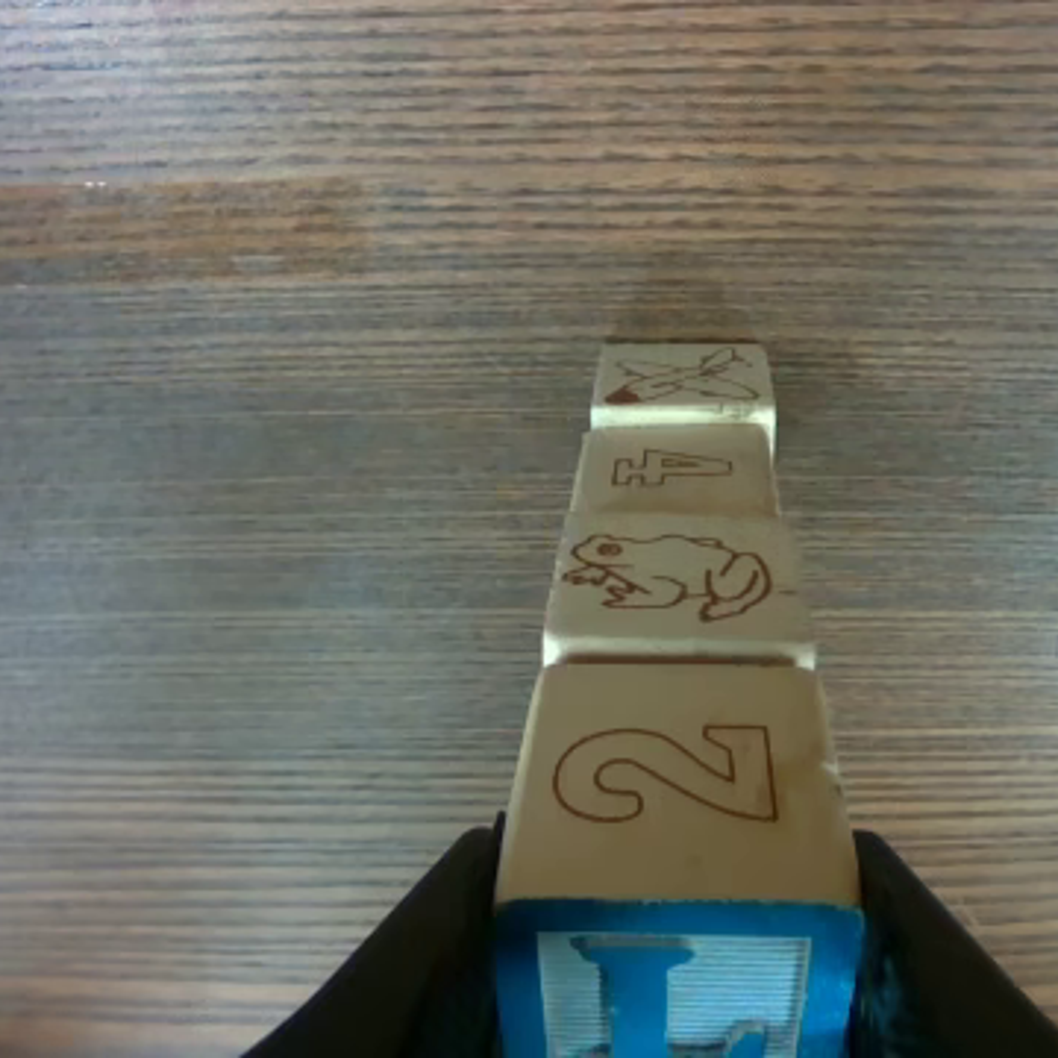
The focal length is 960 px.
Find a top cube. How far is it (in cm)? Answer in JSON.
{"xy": [680, 383], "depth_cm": 16.1}
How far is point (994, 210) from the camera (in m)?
0.167
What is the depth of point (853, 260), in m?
0.172
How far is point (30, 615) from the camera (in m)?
0.215
